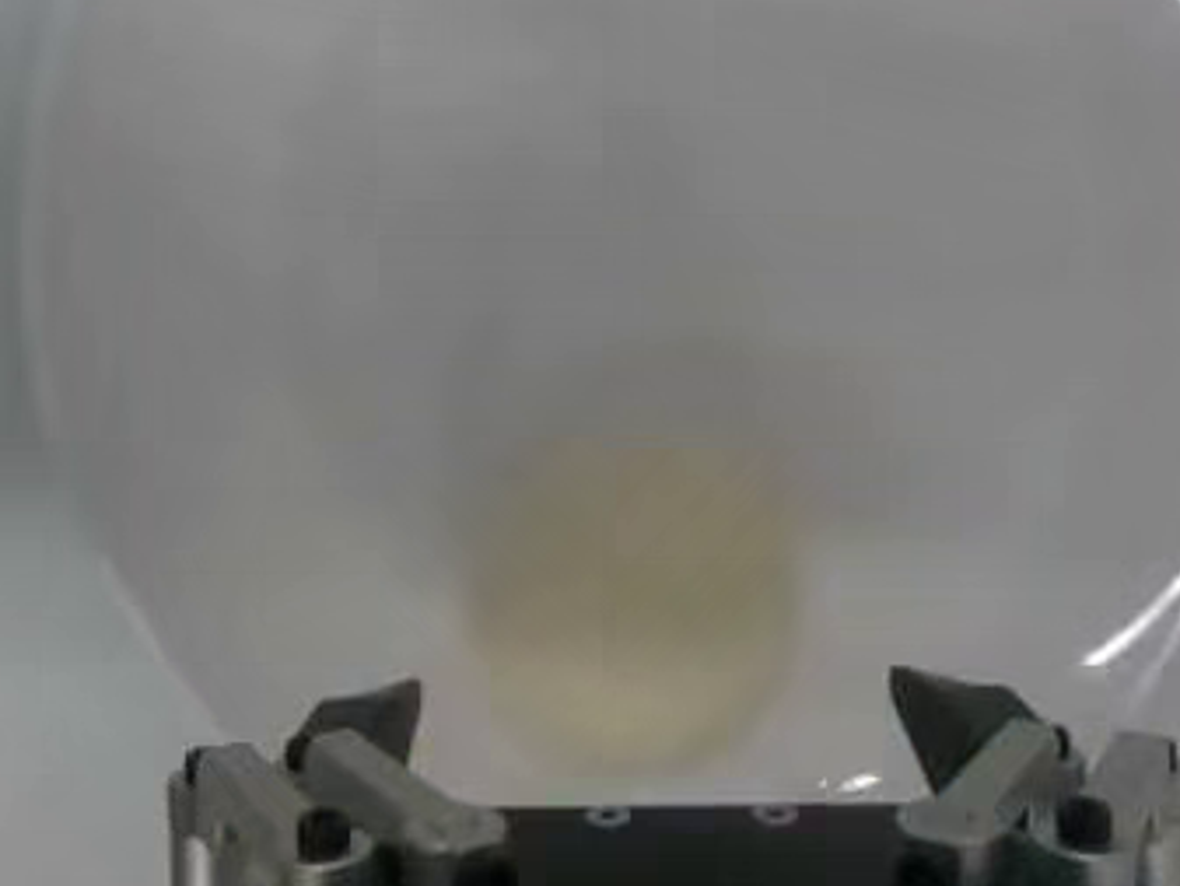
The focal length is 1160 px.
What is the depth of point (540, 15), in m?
0.275
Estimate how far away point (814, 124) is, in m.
0.296
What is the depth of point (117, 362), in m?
0.249
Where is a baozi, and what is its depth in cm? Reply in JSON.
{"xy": [632, 590], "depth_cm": 29.5}
